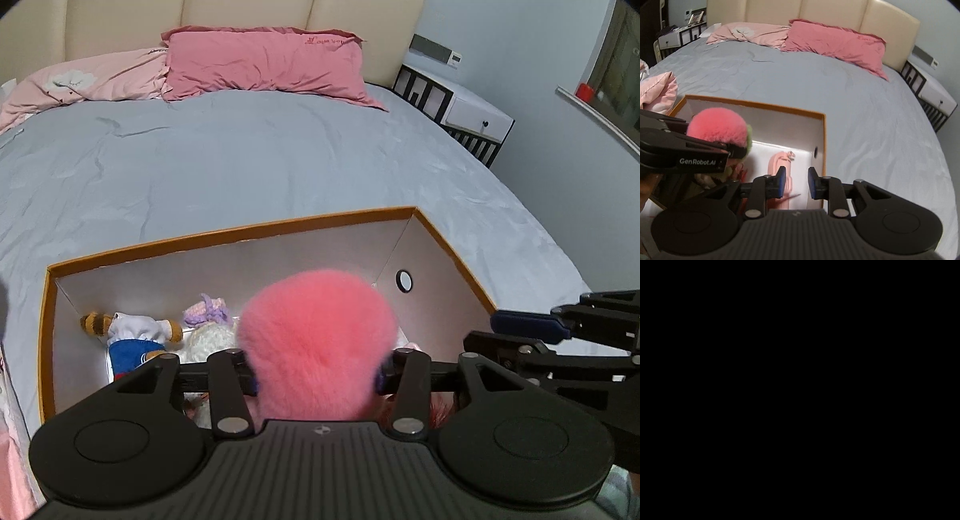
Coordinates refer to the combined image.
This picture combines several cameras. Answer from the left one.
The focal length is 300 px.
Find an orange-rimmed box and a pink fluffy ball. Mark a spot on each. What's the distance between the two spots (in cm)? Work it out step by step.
Orange-rimmed box: at (224, 236), depth ≈ 19.1 cm
Pink fluffy ball: at (320, 344), depth ≈ 10.8 cm
Offset in the image plane ≈ 8.1 cm
Depth offset = 19.1 − 10.8 = 8.3 cm
Total distance = √(offset in the image plane² + depth offset²) = √(8.1² + 8.3²) = 11.6 cm
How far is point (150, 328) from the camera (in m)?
0.193
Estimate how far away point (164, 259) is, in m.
0.181
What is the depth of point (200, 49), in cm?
68.4
